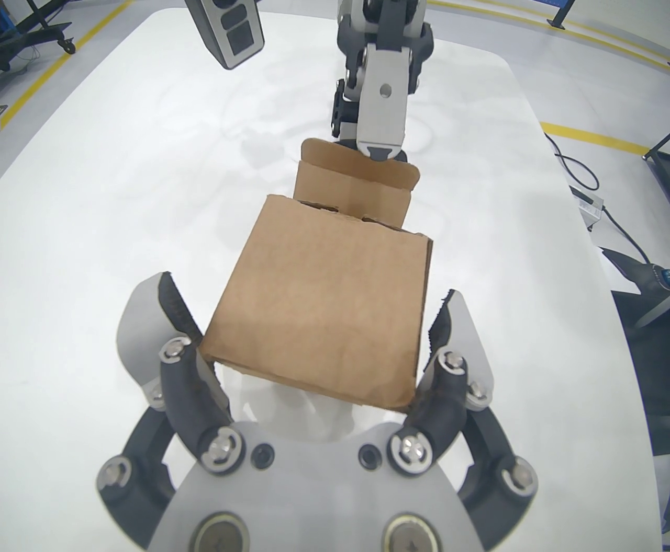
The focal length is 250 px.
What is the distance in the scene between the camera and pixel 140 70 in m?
0.295

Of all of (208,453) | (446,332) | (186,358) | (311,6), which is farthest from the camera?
(311,6)

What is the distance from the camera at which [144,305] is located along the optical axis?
0.087 m

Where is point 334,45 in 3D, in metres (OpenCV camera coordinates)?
(0.020, -0.340, 0.345)

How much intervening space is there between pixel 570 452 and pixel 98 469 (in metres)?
0.296

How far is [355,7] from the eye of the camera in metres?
0.108

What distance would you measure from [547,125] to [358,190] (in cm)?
184.2

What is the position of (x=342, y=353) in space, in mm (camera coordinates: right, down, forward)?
(8, 26, 89)

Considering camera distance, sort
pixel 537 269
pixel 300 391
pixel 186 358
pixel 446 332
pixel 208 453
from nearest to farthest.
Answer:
pixel 208 453
pixel 186 358
pixel 446 332
pixel 300 391
pixel 537 269

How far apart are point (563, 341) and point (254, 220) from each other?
0.267 metres

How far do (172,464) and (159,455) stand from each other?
0.086 metres

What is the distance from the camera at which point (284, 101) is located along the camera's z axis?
282 mm

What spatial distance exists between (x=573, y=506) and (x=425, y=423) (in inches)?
7.20

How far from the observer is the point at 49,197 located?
0.681 ft

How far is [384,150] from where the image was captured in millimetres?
124

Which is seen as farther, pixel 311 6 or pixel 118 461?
pixel 311 6

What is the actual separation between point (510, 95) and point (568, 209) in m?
0.207

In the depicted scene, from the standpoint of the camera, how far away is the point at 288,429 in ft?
0.486

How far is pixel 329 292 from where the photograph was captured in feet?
0.323

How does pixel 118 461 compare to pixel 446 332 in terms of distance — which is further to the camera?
pixel 446 332

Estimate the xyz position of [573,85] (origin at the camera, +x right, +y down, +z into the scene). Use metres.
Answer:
(1.703, -1.314, 1.486)

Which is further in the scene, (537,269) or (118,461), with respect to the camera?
(537,269)

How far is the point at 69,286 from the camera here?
175 millimetres
